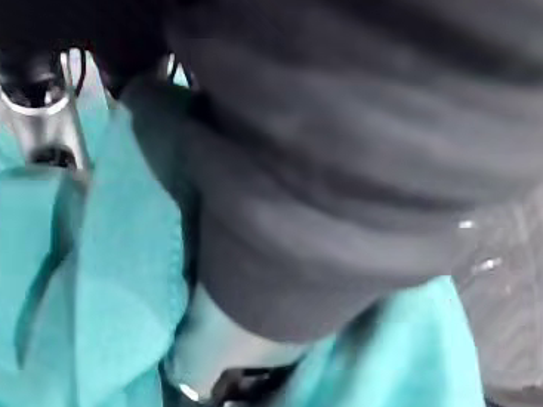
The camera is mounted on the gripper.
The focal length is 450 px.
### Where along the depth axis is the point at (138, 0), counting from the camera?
approximately 69 millimeters

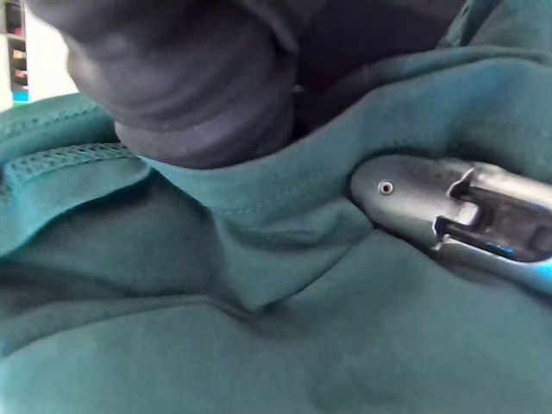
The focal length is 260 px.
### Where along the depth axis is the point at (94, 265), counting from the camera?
approximately 71 millimeters

